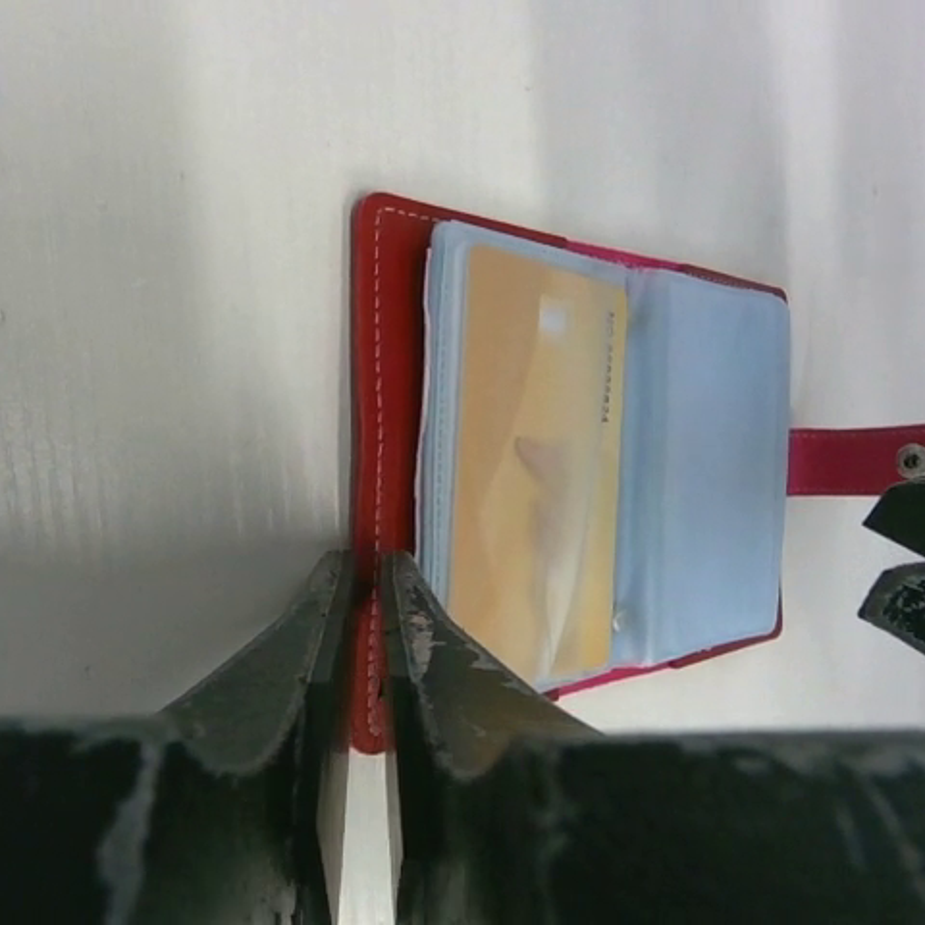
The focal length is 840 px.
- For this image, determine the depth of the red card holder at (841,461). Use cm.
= 23.8
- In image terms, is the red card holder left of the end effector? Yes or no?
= no
